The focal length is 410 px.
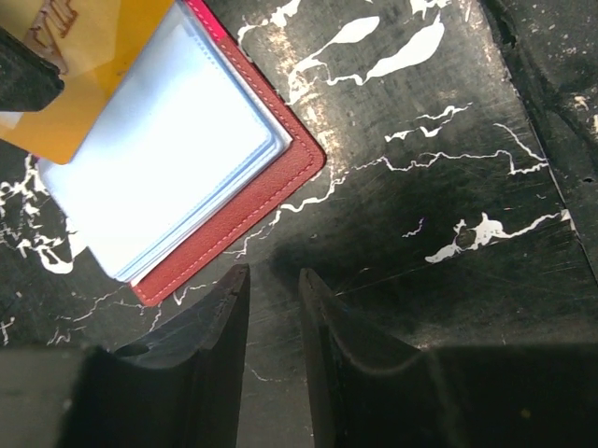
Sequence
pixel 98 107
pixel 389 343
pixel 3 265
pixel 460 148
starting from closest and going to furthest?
pixel 389 343 < pixel 460 148 < pixel 98 107 < pixel 3 265

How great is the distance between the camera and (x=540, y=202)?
130 mm

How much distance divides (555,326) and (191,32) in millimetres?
159

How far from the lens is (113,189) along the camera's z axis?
0.532 feet

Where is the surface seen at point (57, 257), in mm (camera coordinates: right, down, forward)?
(-120, 16, 193)

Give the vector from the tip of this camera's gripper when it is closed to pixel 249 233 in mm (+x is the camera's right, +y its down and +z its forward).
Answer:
(-10, -15, 12)

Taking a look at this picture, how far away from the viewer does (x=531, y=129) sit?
12.7 cm

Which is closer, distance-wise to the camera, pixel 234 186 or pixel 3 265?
pixel 234 186

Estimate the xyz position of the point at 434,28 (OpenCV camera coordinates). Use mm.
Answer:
(42, -61, 128)

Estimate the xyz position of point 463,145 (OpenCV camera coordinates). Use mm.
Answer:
(53, -25, 133)

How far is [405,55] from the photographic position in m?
0.132

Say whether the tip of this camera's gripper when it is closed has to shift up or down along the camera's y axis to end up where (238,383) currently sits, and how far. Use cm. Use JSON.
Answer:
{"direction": "down", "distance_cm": 2.8}

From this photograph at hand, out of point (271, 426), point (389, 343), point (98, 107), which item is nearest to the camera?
point (389, 343)

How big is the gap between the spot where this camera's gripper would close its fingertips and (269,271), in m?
0.013

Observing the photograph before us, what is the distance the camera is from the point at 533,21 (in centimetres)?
13.3

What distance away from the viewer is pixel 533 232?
0.132 meters

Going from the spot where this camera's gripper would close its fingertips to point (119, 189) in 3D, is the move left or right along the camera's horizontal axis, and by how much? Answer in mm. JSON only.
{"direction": "left", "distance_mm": 63}

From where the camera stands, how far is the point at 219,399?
0.270 feet

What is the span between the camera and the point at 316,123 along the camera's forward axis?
0.144 m

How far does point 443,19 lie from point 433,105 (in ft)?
0.084

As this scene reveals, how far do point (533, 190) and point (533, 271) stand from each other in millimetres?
26

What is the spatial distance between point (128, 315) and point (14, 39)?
124 millimetres

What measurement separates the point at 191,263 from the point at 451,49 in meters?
0.124

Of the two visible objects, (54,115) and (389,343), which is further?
(54,115)

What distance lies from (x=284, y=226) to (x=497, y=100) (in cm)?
8.2

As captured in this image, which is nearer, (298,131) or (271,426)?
(298,131)

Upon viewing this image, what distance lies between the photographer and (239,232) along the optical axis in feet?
0.526
